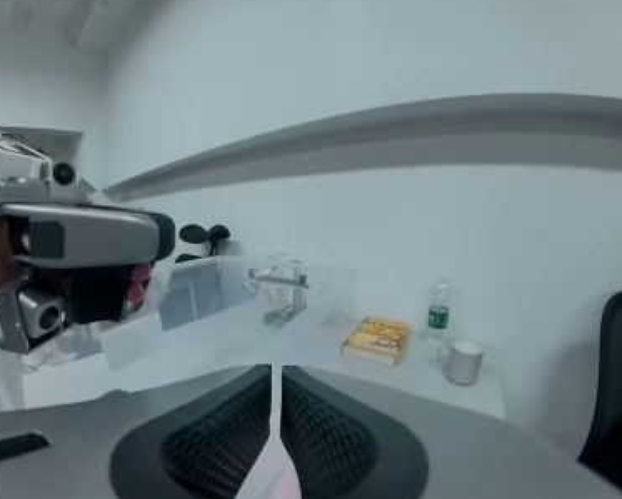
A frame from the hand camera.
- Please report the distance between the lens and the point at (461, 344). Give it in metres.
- The distance between the camera and the point at (461, 344) comes out to 0.590 metres.
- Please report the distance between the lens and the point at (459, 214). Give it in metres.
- The distance between the camera and the point at (459, 214) comes out to 0.744 metres.
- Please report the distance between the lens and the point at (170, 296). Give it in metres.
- The distance between the camera and the point at (170, 296) comes out to 0.561 metres.
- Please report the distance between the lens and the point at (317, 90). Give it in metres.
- The distance between the camera and the point at (317, 90) comes out to 0.776 metres.
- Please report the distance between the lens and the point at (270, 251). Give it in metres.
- The distance between the camera and the point at (270, 251) comes out to 1.169 metres.
